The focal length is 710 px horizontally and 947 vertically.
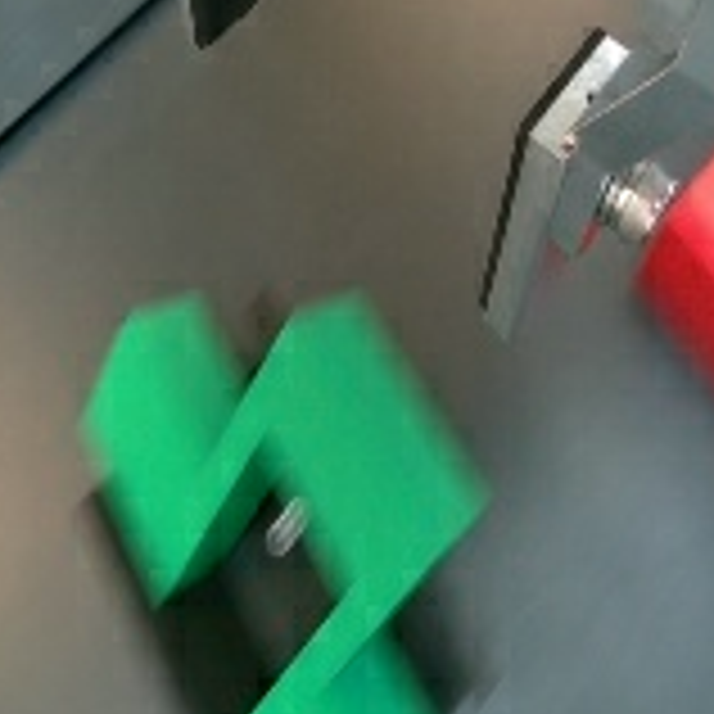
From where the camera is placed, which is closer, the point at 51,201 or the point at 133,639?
the point at 133,639

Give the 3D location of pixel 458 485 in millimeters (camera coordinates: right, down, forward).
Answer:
(28, 27, 204)

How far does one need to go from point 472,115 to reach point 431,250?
5.0 cm

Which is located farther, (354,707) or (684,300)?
(684,300)

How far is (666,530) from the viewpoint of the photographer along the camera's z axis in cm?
26.5

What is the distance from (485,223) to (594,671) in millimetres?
131

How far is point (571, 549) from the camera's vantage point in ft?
0.88

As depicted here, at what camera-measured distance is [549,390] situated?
27.9 cm

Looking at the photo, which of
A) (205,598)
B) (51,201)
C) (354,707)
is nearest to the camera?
(354,707)

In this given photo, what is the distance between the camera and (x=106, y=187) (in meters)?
0.32

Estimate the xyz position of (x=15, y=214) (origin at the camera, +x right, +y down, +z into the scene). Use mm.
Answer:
(-159, -50, 317)

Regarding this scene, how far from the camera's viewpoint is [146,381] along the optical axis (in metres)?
0.24

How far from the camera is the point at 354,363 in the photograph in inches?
8.00

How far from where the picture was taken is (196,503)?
22.9 centimetres

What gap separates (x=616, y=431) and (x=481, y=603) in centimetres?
7.1

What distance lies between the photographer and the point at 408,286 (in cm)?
29.2

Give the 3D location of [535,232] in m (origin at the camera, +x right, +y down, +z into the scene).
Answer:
(0.030, -0.016, 0.118)

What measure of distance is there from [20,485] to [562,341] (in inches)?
8.94

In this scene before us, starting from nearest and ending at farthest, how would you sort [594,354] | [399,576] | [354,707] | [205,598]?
[399,576] < [354,707] < [205,598] < [594,354]

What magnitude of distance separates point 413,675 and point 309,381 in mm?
110

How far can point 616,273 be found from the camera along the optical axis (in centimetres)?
28.5

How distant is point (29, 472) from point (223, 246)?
0.11 metres

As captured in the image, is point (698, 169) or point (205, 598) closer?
point (205, 598)
